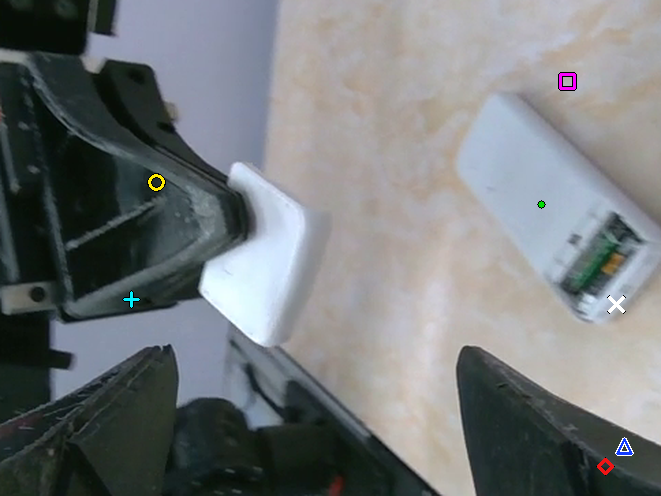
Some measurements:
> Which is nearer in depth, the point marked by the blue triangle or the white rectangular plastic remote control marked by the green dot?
the point marked by the blue triangle
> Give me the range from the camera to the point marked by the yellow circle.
~18.7 cm
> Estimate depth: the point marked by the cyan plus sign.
~20.3 cm
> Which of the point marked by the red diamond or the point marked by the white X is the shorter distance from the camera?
the point marked by the red diamond
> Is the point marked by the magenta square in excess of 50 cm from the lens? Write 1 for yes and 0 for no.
0
